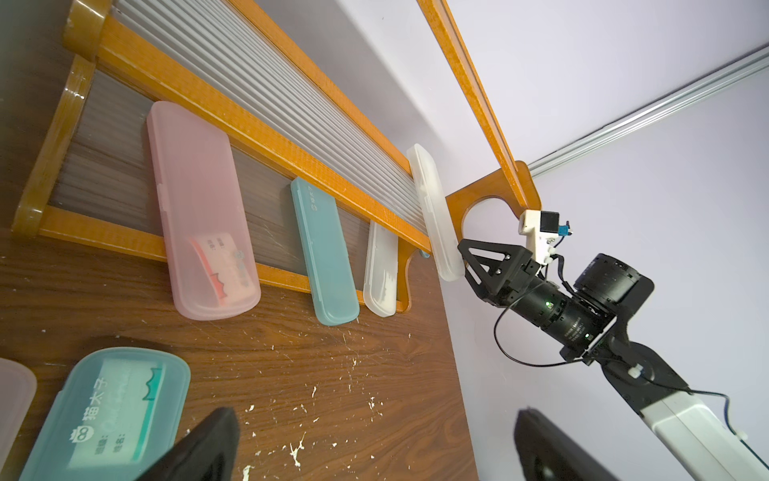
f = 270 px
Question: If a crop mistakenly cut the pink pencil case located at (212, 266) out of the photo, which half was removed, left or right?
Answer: Left

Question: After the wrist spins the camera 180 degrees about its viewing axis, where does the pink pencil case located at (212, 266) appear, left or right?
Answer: Right

